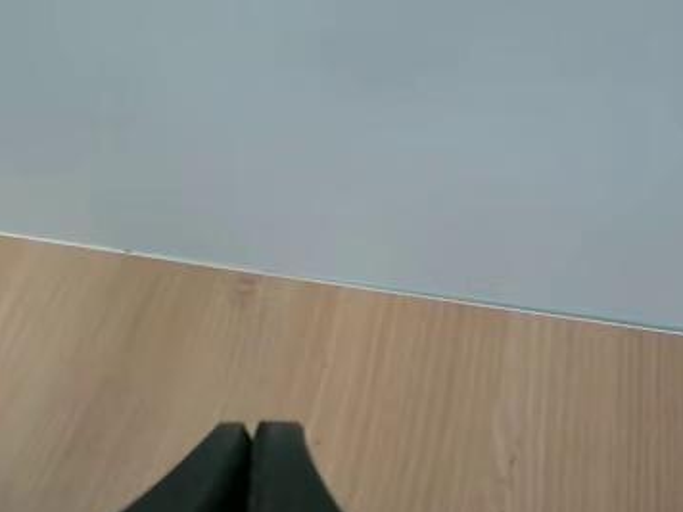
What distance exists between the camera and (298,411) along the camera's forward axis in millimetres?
330

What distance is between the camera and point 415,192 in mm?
301

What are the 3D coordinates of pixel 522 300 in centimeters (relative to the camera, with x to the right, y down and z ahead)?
(8.3, 2.0, 34.0)

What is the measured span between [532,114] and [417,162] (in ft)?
0.168

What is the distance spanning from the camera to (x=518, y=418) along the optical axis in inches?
12.36

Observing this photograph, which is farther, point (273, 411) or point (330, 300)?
point (330, 300)

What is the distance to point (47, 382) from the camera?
35.6cm

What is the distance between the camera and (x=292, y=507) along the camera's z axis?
0.088m

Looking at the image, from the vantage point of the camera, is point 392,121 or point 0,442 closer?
point 392,121

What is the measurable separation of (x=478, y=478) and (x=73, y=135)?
0.751 ft

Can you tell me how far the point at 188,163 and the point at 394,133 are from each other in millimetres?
100

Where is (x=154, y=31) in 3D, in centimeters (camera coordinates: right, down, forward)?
(-6.8, -8.1, 26.8)

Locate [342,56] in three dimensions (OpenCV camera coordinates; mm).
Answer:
(0, -68, 254)

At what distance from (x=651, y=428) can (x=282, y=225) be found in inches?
7.10

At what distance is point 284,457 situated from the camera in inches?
4.13

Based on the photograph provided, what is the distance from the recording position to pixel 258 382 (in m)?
0.341

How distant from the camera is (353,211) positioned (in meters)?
0.322

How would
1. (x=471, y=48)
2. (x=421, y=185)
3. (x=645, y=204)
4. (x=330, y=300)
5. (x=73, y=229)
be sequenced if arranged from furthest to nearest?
1. (x=73, y=229)
2. (x=330, y=300)
3. (x=421, y=185)
4. (x=645, y=204)
5. (x=471, y=48)

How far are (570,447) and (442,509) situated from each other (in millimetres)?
59

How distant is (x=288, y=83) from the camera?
0.271 metres

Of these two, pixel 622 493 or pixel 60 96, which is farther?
pixel 60 96

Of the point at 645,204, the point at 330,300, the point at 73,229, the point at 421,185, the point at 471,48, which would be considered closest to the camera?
the point at 471,48

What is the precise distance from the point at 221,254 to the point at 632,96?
0.707ft
